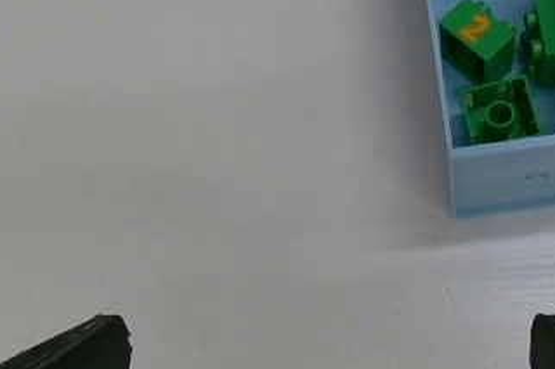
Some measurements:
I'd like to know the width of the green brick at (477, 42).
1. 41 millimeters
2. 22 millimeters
1.

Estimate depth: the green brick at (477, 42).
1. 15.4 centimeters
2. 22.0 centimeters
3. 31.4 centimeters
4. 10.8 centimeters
3.

